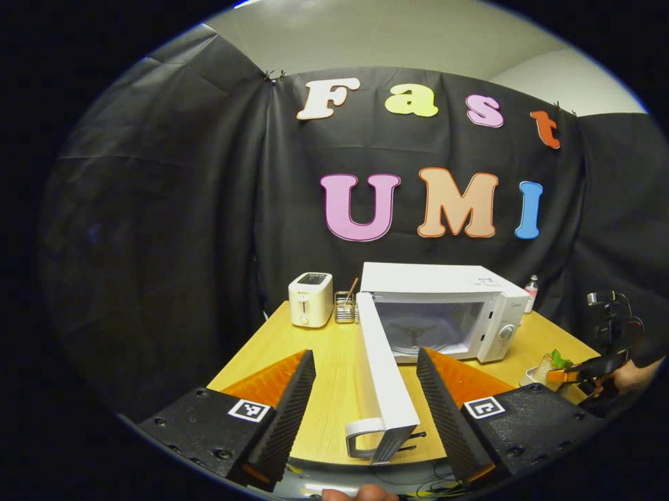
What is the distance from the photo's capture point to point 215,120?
57.5 centimetres

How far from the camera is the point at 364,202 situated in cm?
83.4

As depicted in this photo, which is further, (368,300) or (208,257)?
(208,257)

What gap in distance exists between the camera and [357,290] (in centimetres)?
88.7

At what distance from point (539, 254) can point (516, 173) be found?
16.97 inches

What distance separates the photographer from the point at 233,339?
2.492ft

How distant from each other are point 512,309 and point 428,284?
0.699 ft

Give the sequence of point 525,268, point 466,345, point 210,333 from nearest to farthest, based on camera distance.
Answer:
point 466,345
point 210,333
point 525,268

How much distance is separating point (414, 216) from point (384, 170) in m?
0.234

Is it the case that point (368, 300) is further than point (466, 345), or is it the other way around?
point (466, 345)

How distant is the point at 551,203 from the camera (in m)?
0.641

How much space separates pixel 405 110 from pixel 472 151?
13.63 inches

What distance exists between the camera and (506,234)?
2.390ft

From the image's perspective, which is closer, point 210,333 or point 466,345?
point 466,345

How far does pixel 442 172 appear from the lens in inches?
28.99

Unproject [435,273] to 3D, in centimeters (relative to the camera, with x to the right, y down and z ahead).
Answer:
(26.7, 6.9, 54.9)

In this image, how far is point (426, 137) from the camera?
2.424 feet

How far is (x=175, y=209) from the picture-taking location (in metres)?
0.509

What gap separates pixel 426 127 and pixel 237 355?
1.119 metres

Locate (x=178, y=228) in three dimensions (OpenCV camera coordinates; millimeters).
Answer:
(-454, -73, 525)

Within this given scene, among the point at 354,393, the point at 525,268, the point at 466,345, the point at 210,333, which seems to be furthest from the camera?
the point at 525,268

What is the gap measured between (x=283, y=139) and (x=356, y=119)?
319mm

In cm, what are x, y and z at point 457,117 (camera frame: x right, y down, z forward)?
(49.4, -65.7, 68.0)
